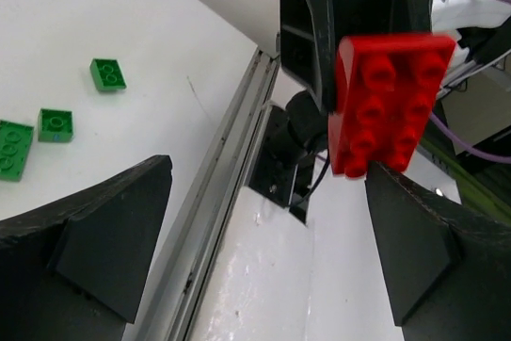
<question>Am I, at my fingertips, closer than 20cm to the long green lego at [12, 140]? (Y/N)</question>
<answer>N</answer>
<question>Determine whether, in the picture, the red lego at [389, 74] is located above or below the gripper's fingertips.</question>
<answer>above</answer>
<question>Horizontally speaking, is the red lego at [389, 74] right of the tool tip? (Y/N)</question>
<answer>Y</answer>
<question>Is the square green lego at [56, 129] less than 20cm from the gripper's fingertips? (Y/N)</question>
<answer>N</answer>
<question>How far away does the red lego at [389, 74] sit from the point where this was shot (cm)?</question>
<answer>11.2cm</answer>
